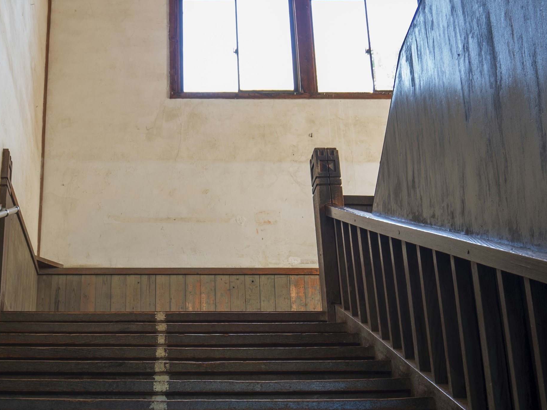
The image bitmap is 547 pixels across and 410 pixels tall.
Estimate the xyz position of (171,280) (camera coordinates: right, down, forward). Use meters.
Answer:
(-0.84, 0.62, 7.38)

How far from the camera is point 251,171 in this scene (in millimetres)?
7952

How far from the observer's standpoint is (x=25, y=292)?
6335mm

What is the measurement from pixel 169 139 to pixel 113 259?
1258 millimetres

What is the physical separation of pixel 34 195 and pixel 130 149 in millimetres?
1056

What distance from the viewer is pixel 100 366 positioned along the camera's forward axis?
3.89 m

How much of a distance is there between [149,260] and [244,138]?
144 cm

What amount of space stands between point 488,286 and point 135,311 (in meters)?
2.99

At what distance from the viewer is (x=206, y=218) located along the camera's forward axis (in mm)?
7719

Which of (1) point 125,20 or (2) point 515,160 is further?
(1) point 125,20

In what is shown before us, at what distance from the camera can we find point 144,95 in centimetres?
818

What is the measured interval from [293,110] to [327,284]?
3.38 m

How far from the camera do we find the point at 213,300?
734 centimetres

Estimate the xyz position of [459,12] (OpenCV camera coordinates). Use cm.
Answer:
(72, -75, 375)

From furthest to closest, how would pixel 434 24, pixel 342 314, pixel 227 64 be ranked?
pixel 227 64
pixel 342 314
pixel 434 24

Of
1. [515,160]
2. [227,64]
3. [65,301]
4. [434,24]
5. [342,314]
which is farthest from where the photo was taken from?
[227,64]

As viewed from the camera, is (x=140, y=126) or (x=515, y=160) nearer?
(x=515, y=160)

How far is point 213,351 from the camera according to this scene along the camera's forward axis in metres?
4.26

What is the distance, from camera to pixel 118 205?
25.2 ft

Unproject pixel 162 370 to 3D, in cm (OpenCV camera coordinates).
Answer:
(-49, 73, 388)

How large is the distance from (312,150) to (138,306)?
1861 mm

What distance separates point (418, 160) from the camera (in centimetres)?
422

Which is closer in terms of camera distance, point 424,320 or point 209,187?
point 424,320
